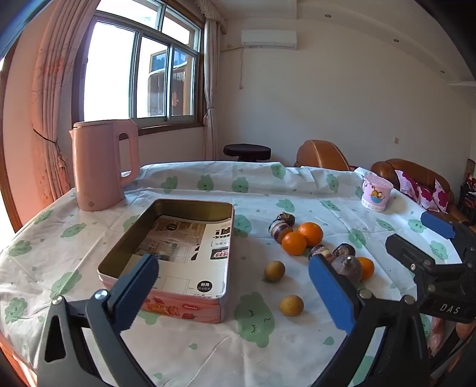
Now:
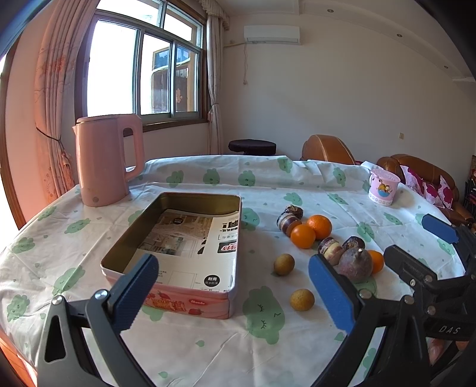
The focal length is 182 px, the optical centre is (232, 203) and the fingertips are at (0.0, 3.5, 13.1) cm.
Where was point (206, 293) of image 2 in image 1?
[198, 298]
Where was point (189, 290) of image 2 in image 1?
[183, 296]
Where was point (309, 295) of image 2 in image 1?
[299, 301]
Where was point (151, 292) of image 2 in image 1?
[148, 296]
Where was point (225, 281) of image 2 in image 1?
[217, 287]
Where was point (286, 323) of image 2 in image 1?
[276, 327]
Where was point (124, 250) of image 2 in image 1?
[120, 255]
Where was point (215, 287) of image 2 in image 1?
[208, 292]
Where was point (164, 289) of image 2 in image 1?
[158, 294]
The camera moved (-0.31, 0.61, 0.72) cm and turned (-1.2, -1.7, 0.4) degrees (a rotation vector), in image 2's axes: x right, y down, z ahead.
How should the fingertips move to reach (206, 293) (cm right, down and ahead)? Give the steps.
Match in image 1: (198, 298)
Lens distortion: too large to triangulate
Depth by eye: about 14.1 cm
Right of the camera: about -2.3 cm
Down from the camera: about 7.6 cm
From the fingertips = (right, down, depth) - fingertips = (-2.3, 7.6, 14.1) - (0.0, 3.5, 13.1) = (-2.3, 4.1, 1.0) cm
Between the fingers? no
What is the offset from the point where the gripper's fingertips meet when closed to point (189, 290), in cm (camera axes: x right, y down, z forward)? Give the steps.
Match in image 1: (183, 296)
Lens distortion: too large to triangulate
Depth by eye: about 14.1 cm
Right of the camera: about -3.7 cm
Down from the camera: about 7.5 cm
From the fingertips = (right, down, depth) - fingertips = (-3.7, 7.5, 14.1) - (0.0, 3.5, 13.1) = (-3.7, 4.0, 1.0) cm
Between the fingers? no
